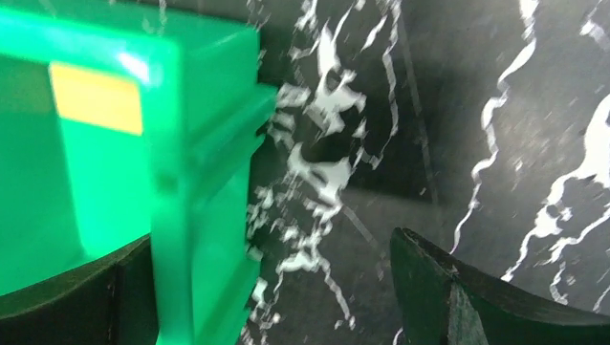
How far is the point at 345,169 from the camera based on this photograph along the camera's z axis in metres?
0.18

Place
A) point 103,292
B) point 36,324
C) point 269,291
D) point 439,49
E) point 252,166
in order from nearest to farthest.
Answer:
point 36,324 < point 103,292 < point 439,49 < point 252,166 < point 269,291

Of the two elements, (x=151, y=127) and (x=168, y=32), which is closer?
(x=151, y=127)

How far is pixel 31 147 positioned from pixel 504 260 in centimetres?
21.5

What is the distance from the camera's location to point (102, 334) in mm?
91

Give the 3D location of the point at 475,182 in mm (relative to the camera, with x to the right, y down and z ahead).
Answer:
(67, 4, 164)

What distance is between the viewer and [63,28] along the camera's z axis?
95 mm

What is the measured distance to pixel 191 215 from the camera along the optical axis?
0.374 feet

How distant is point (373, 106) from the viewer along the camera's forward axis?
162mm

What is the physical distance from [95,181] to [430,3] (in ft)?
0.57

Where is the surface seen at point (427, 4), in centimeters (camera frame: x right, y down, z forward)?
(4.1, -5.7, 14.1)

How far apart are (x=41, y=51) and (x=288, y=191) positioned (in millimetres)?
113

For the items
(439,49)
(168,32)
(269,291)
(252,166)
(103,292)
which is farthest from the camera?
(269,291)

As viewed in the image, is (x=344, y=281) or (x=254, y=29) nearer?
(x=254, y=29)

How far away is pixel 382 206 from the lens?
0.18m

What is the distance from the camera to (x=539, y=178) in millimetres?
156

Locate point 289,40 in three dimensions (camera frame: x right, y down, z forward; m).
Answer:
(-0.006, -0.050, 0.159)

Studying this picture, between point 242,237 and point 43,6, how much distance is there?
0.12 m

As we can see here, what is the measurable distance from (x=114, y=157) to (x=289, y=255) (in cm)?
9.8

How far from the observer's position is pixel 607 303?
0.561 feet

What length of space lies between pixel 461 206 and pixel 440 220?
11mm

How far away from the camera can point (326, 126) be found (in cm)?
17.0
